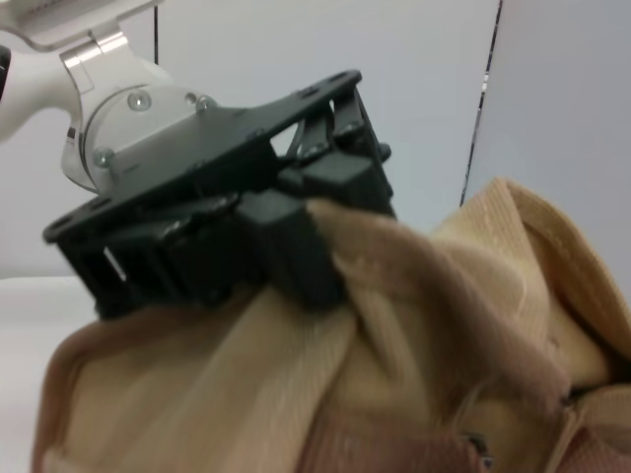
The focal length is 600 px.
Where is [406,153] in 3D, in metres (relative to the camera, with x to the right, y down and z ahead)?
(0.109, -0.109, 0.769)

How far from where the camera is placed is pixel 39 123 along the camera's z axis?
0.654 m

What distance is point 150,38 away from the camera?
25.80 inches

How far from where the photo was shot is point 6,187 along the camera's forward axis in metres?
0.669

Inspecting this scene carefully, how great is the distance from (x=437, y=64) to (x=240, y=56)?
0.779 ft

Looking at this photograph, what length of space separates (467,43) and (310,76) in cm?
19.6

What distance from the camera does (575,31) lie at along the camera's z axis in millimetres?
629

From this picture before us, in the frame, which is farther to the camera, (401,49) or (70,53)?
(401,49)

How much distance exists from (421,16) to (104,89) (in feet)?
1.689

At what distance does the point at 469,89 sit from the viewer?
748 millimetres

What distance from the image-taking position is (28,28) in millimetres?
247

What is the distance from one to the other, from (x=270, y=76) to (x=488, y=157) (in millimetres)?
299

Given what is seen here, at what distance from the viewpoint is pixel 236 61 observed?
680mm

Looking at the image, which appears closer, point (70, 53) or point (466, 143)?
point (70, 53)

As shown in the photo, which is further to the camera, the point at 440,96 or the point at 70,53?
the point at 440,96

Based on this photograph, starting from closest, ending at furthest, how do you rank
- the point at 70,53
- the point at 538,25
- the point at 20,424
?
the point at 70,53
the point at 20,424
the point at 538,25

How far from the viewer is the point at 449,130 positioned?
766mm

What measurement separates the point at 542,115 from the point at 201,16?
396mm

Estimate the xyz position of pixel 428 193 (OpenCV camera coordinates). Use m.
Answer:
(0.142, -0.059, 0.798)

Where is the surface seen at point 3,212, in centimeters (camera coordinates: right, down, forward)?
(-35.8, -2.9, 67.9)

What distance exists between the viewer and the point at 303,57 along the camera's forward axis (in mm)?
693

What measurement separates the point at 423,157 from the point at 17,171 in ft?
1.580

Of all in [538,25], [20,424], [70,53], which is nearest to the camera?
[70,53]
